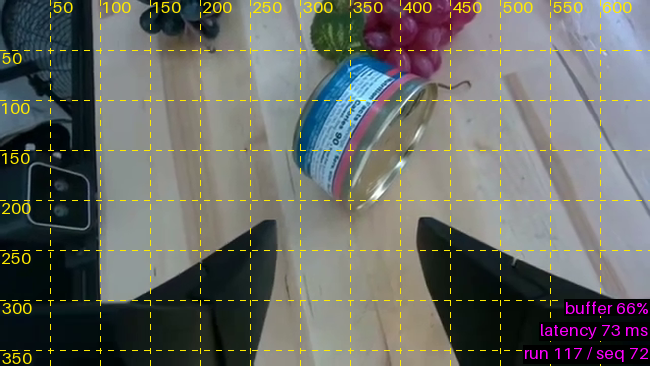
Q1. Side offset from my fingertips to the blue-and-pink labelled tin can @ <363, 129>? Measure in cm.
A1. It comes to 0.8 centimetres right.

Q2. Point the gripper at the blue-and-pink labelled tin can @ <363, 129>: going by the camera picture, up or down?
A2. Needs to go up.

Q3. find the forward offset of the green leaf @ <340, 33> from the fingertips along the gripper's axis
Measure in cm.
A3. The green leaf @ <340, 33> is 14.9 centimetres ahead.

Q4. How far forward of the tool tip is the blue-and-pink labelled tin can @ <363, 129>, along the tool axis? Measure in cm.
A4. About 5.7 centimetres.

